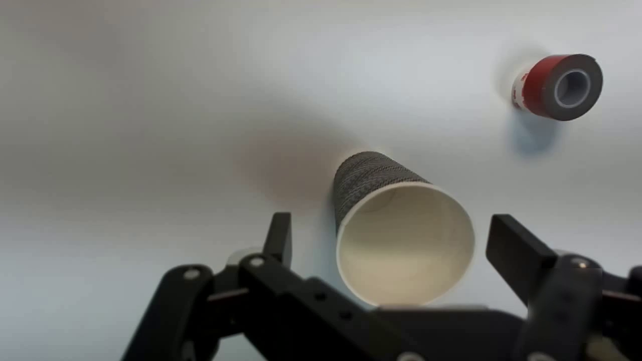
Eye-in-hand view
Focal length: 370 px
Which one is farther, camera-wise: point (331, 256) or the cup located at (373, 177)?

point (331, 256)

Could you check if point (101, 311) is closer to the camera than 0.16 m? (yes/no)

no

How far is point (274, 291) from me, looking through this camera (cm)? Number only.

9.7

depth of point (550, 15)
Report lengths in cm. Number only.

32.1

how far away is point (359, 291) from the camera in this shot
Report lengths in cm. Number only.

23.7

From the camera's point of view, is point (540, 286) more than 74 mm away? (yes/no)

yes

